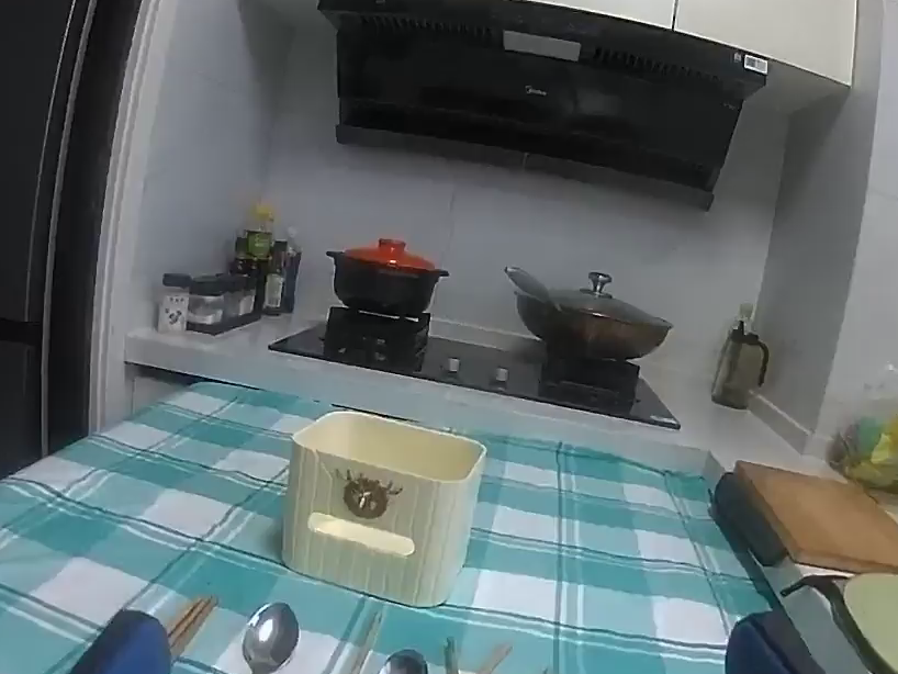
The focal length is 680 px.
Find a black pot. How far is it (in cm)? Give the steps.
Position in the image: (392, 281)
Opposite edges: (334, 278), (440, 278)
Apparent size = 440 - 334 = 106 px
Actual size: about 20.9 cm
Depth = focal length * actual size / apparent size = 680 * 20.9 / 106 = 134.1 cm
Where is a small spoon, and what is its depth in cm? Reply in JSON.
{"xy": [404, 672], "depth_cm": 45.2}
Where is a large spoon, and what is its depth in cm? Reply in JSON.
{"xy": [270, 638], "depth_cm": 46.1}
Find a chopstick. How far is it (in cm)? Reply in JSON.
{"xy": [502, 652], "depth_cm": 52.0}
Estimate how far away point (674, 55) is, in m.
1.068
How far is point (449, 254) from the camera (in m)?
1.569
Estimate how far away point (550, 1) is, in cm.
106.1
